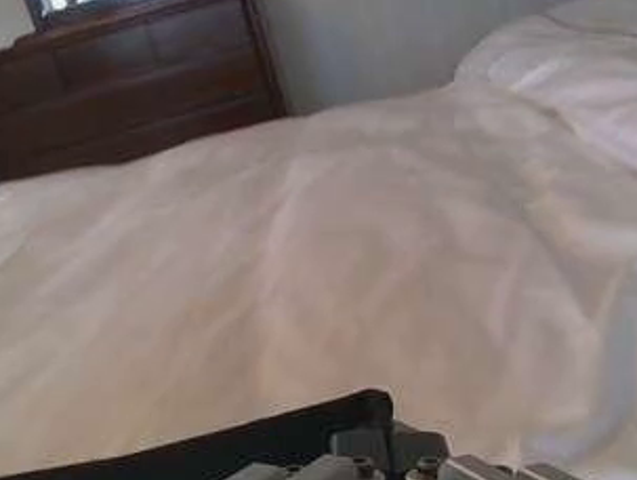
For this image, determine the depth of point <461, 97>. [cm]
Approx. 146.0cm.

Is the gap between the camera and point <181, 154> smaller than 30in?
No.

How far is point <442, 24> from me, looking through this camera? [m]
Approx. 3.503m.

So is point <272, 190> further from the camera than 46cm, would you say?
Yes.

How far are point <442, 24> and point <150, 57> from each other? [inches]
Approx. 49.3in.

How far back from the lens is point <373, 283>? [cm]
Approx. 73.4cm.

